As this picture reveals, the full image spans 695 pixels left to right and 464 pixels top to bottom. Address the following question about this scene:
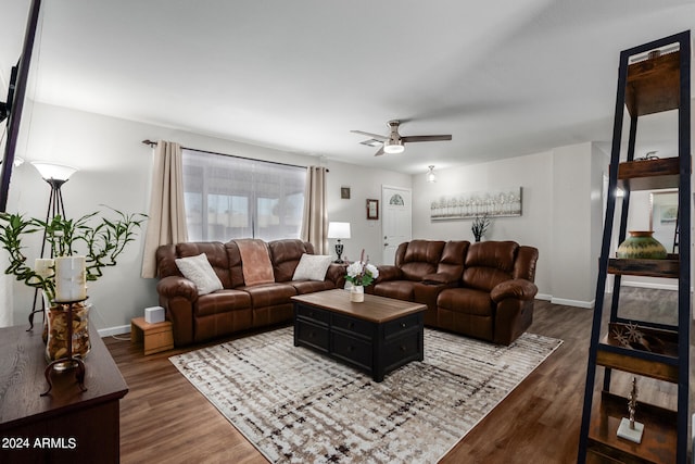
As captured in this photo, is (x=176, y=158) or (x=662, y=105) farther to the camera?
(x=176, y=158)

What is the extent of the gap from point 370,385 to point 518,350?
1.66 metres

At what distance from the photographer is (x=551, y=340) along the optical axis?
3451mm

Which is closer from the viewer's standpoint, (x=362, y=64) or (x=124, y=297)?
(x=362, y=64)

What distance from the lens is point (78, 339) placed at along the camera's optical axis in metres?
1.21

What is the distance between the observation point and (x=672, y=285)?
20.7 ft

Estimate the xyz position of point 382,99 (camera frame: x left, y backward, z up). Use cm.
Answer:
(-36, -327, 135)

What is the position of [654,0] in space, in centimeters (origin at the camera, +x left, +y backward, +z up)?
(-178, -187, 135)

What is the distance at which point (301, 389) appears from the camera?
7.91 feet

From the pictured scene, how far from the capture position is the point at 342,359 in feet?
9.16

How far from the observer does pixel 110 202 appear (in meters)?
3.69

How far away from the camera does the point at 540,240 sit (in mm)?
5547

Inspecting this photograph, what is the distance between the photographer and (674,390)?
7.97ft

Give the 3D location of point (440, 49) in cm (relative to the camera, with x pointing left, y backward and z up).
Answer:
(-68, -237, 134)

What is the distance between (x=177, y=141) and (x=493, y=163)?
5.33 m

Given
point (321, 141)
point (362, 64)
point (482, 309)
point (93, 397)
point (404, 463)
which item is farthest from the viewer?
point (321, 141)

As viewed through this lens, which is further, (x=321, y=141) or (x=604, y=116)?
(x=321, y=141)

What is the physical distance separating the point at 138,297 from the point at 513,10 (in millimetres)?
4506

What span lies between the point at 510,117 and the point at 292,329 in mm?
3620

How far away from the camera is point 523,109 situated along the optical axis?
11.6 ft

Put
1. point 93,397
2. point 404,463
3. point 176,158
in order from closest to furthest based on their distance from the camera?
point 93,397 < point 404,463 < point 176,158

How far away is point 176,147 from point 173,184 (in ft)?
1.56

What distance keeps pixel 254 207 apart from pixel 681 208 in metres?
4.51
